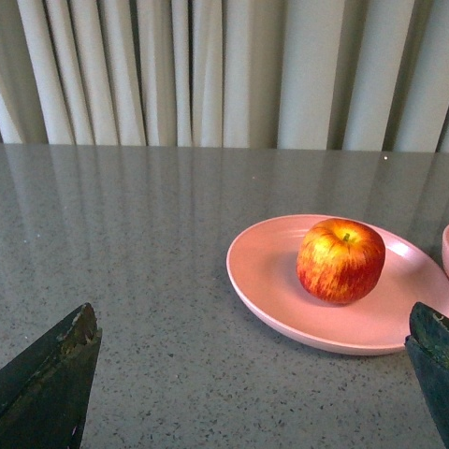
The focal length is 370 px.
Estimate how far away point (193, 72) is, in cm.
65.9
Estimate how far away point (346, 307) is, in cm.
32.4
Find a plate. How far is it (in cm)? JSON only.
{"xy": [369, 326], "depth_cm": 30.3}
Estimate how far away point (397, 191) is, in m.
0.565
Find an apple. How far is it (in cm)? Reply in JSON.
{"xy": [340, 257], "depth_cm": 29.1}
